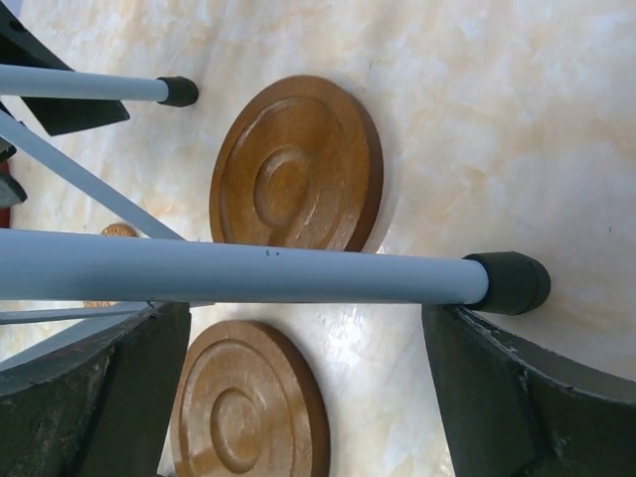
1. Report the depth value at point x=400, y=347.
16.9 cm
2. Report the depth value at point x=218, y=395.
22.5 cm
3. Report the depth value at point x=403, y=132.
18.0 cm
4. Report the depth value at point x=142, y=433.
10.5 cm
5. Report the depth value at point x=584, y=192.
13.4 cm
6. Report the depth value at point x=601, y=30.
13.6 cm
